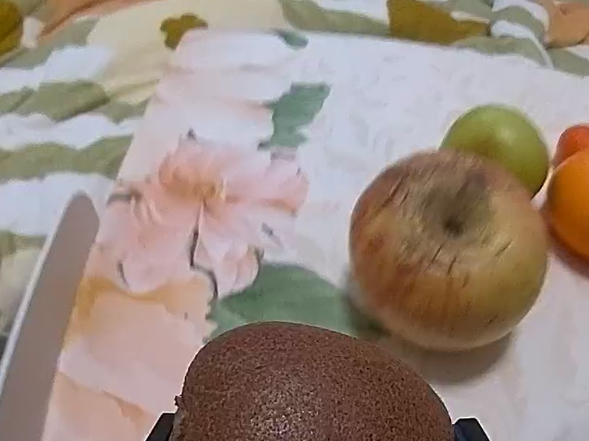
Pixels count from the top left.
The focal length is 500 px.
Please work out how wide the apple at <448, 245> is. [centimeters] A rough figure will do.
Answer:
7 cm.
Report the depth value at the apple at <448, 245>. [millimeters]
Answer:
152 mm.
